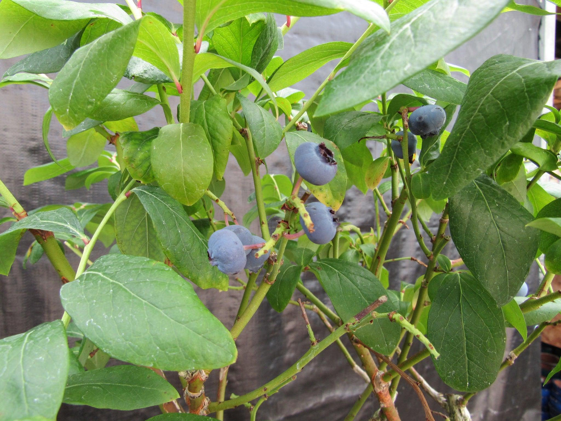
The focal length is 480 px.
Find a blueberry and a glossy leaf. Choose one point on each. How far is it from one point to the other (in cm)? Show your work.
Blueberry: pixel (226, 252), depth ≈ 15.7 cm
Glossy leaf: pixel (146, 315), depth ≈ 12.9 cm
Offset in the image plane ≈ 2.3 cm
Depth offset = 15.7 - 12.9 = 2.8 cm
Distance = √(offset in the image plane² + depth offset²) = √(2.3² + 2.8²) = 3.6 cm
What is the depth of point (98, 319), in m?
0.128
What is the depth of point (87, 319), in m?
0.128
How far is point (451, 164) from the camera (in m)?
0.152
